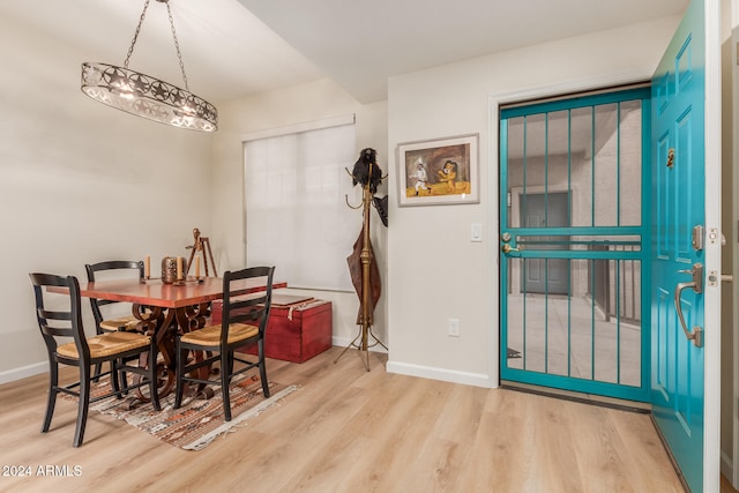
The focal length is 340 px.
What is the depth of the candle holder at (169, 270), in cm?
242.2
